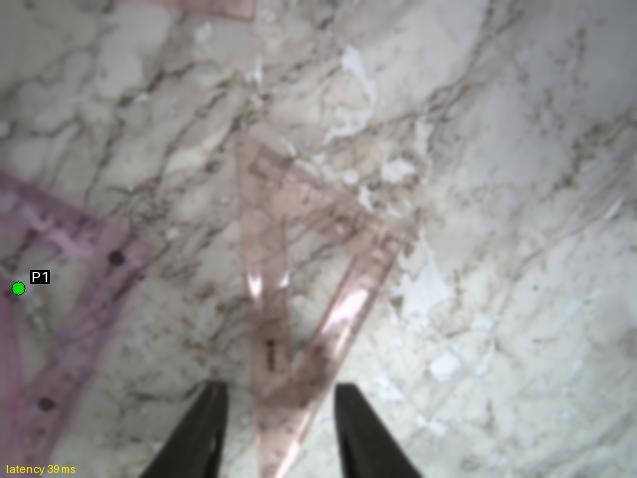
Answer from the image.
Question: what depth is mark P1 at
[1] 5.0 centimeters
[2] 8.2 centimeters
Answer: 2

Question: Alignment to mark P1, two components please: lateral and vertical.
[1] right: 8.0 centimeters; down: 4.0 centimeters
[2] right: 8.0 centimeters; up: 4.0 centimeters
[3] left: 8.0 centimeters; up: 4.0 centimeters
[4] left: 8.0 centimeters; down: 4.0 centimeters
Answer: 3

